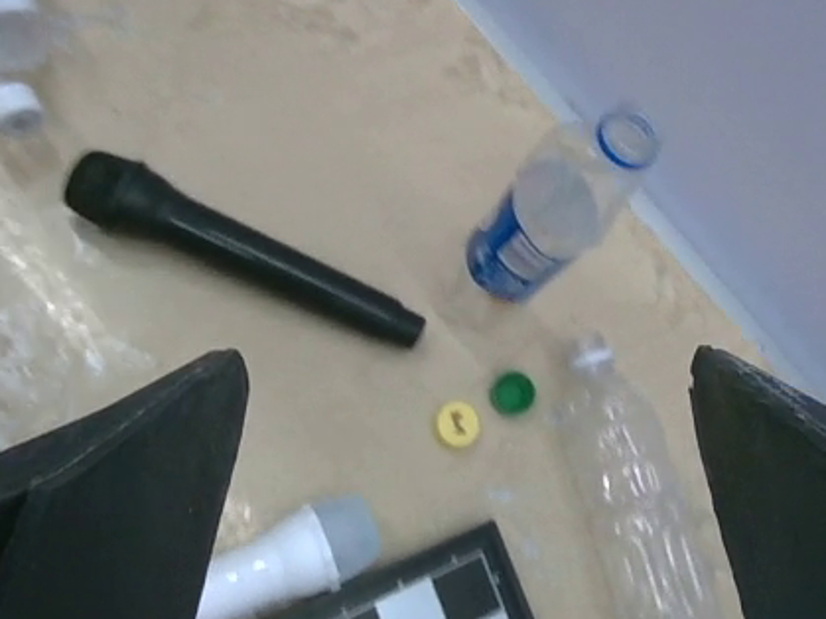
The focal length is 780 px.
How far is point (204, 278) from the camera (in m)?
0.496
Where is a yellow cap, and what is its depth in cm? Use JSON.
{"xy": [454, 420], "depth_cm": 51.0}
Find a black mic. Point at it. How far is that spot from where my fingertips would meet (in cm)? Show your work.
Where the fingertips would meet: pixel (465, 367), depth ~ 14.9 cm
Black mic: pixel (113, 192), depth ~ 44.8 cm
Forward = object depth - fingertip depth = 44.8 - 14.9 = 29.9 cm
Right of the fingertips ~ -20.7 cm
Down from the fingertips ~ -6.6 cm
Total distance = sqrt(forward**2 + right**2 + down**2) = sqrt(29.9**2 + (-20.7)**2 + (-6.6)**2) = 37.0 cm
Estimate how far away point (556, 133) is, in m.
0.405
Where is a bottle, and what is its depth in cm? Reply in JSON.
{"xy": [608, 424], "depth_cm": 51.3}
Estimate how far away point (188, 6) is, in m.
0.563
